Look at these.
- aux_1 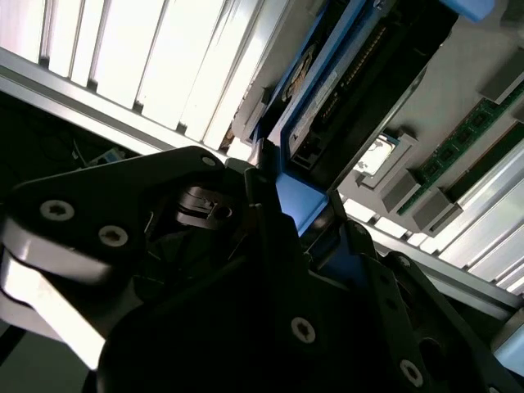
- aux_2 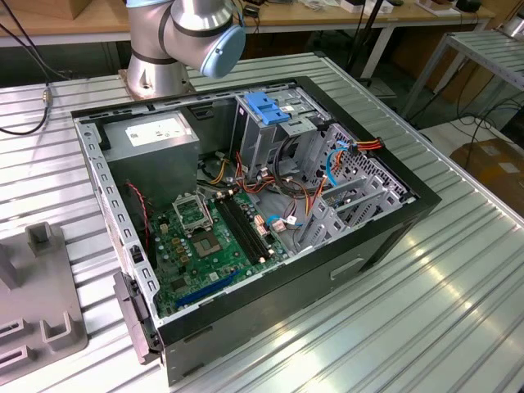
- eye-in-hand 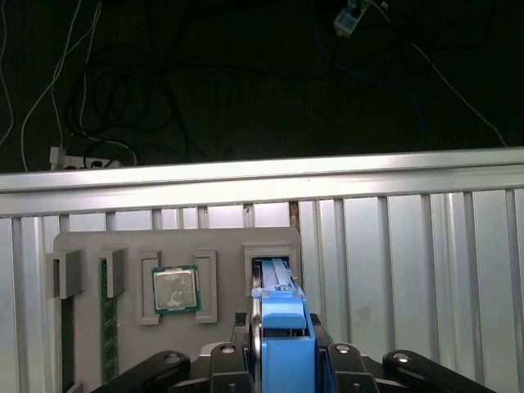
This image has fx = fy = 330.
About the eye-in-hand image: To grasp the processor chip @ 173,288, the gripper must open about 3.6 cm.
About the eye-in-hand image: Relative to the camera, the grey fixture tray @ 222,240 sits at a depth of 27.3 cm.
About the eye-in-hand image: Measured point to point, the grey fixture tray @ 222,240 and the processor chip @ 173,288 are 5.4 cm apart.
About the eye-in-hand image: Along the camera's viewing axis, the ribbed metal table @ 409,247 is 28.9 cm out.
